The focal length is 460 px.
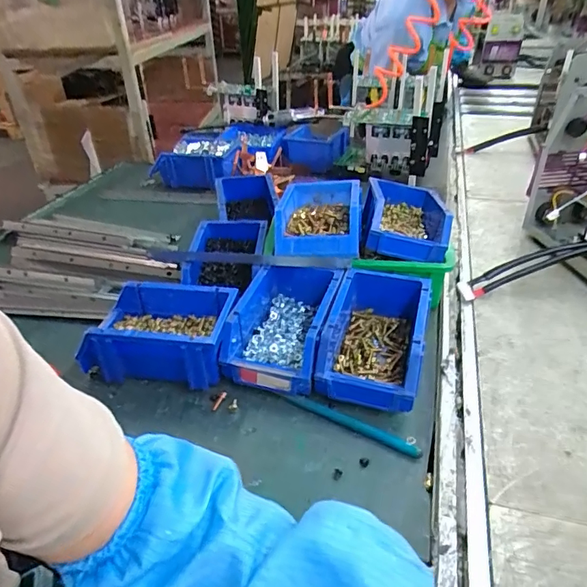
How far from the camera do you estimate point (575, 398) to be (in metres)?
0.491

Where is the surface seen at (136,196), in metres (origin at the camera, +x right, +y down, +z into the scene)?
(-0.319, -0.196, 0.929)

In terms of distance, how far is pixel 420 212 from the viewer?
26.74 inches

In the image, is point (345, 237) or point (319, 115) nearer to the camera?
point (345, 237)

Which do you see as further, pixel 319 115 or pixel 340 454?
pixel 319 115

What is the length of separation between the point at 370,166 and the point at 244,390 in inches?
26.93

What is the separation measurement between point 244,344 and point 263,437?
4.47 inches

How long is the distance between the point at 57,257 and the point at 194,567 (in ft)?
1.947

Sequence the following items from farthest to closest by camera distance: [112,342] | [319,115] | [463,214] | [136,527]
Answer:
[319,115], [463,214], [112,342], [136,527]

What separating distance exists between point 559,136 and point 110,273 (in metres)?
0.728

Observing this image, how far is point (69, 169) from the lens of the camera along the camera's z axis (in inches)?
74.31

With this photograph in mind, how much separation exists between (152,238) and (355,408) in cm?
47.2

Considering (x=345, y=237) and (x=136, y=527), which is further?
(x=345, y=237)

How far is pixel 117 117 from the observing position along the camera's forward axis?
5.939 feet

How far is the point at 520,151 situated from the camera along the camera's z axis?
3.958 ft

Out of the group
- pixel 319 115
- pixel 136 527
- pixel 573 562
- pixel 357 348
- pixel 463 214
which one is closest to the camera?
pixel 136 527

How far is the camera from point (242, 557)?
0.263 m

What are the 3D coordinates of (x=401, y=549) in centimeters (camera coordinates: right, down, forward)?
(6.4, 15.2, 27.2)

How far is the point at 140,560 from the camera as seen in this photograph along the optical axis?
25.2 centimetres

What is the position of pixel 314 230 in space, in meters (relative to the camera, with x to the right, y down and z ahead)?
(0.027, -0.083, 0.604)

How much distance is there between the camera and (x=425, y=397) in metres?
0.496

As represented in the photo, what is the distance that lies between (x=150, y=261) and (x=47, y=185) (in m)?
1.556

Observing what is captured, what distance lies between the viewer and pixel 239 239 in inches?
27.15
